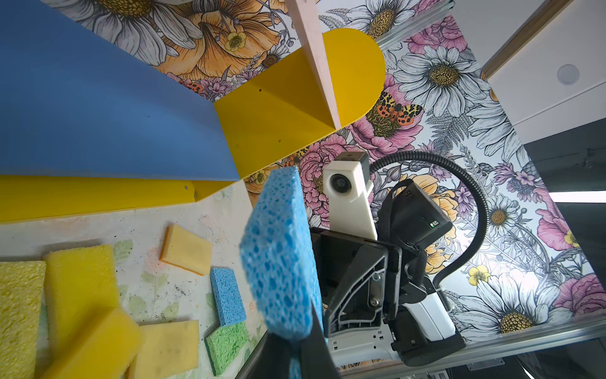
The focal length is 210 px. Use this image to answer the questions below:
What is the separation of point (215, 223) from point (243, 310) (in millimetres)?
227

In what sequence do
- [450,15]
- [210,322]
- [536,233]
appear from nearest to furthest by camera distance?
1. [210,322]
2. [536,233]
3. [450,15]

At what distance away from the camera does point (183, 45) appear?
1.772 feet

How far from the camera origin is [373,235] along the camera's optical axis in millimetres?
218

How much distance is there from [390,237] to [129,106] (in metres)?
0.39

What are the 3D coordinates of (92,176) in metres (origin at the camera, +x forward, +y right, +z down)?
(0.232, -0.221, -0.006)

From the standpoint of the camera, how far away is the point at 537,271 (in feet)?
2.17

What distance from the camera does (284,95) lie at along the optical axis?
1.628ft

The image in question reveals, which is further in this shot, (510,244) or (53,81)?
(510,244)

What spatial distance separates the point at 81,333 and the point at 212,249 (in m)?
0.30

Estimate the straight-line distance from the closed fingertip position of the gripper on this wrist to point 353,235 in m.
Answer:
0.14

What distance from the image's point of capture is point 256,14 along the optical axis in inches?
21.44

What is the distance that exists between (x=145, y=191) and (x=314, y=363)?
0.48m

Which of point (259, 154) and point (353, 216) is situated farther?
point (259, 154)

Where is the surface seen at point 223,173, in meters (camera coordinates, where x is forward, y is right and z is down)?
(0.464, -0.156, -0.018)

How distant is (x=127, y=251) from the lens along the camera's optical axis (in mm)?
364

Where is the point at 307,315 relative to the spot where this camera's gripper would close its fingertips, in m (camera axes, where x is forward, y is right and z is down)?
(-0.031, 0.004, -0.014)

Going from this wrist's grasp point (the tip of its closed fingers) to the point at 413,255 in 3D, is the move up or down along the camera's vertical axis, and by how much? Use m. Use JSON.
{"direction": "down", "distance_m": 0.033}

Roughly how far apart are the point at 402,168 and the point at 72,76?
0.85 m

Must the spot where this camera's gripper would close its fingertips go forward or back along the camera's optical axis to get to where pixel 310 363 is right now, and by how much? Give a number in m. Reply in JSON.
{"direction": "back", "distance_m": 0.036}

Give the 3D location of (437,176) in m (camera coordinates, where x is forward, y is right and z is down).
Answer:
(0.751, 0.501, -0.021)

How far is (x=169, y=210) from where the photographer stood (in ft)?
1.56

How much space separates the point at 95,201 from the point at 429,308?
0.54m

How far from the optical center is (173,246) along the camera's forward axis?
1.403 feet

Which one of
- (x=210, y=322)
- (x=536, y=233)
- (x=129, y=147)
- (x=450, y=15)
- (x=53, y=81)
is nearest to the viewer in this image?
(x=53, y=81)

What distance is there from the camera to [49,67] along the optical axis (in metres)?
0.23

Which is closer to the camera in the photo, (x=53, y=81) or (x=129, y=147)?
(x=53, y=81)
